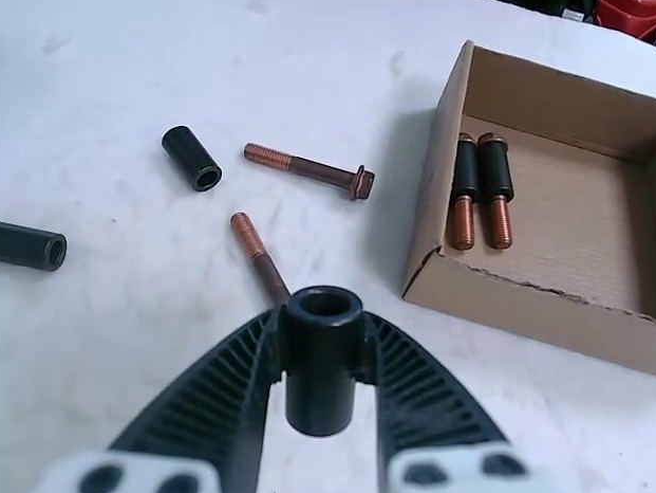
What's the 3D distance the spot at [87, 85] to the cardboard box at [500, 309] (cm)? Answer in a sentence. My estimate is 26 centimetres.
If you measured straight from the spot at [516, 215] to the spot at [152, 28] with a ruler, what would you get (cm)? Tell me briefly. Straight line: 27 centimetres.
Need the farther of the spot at [473, 218] and the cardboard box at [500, 309] from the camera. Tell me briefly. Looks like the spot at [473, 218].
How do the spot at [93, 359] and the spot at [152, 28] compare, which is closer to the camera? Answer in a sentence. The spot at [93, 359] is closest.
Tell me the distance from the viewpoint to the spot at [447, 313]. Answer in cm. Tell me briefly. Estimated at 24 centimetres.
How far into the scene is the spot at [516, 215], counting from the camera (cm)? Answer in a sentence. I'd say 28 centimetres.
The spot at [87, 85] further away than the spot at [152, 350]? Reply YES or NO. YES
how far the spot at [473, 218] from the spot at [93, 359]
Answer in cm. Tell me briefly. roughly 21 centimetres
